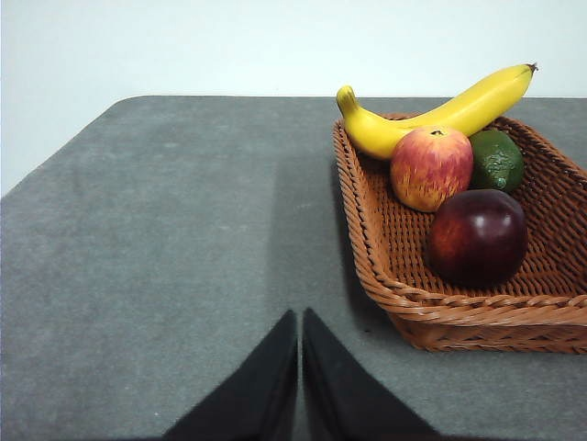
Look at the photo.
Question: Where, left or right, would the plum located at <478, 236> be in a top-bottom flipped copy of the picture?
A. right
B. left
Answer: A

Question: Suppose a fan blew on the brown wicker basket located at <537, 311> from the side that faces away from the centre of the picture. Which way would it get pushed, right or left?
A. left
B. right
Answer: A

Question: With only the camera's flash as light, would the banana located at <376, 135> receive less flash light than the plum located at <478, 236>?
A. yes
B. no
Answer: A

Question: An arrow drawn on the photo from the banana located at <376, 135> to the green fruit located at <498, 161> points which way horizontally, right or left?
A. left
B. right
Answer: B

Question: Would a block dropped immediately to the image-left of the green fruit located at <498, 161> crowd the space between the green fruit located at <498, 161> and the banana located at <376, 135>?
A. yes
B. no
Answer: A

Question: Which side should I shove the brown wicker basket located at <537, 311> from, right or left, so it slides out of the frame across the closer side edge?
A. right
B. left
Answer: B

